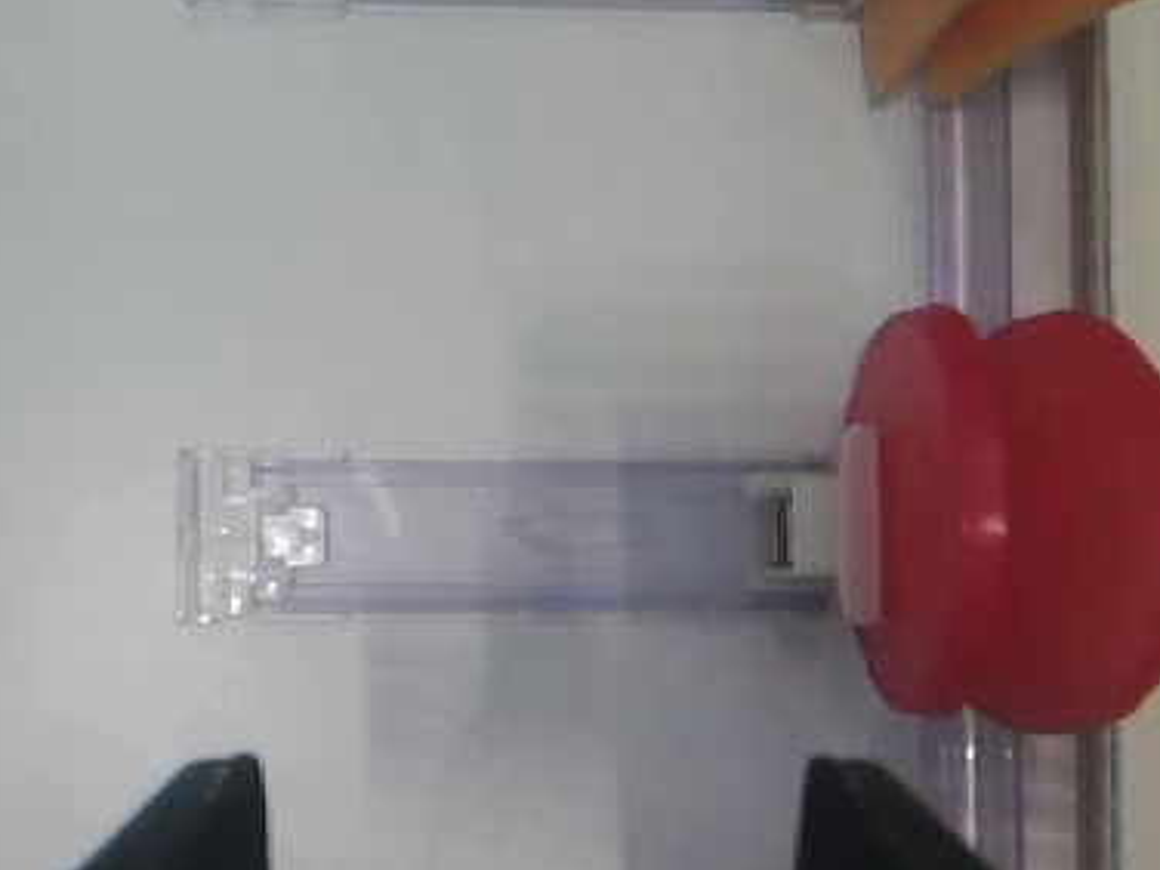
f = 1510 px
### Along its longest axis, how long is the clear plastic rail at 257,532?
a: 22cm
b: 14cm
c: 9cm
b: 14cm

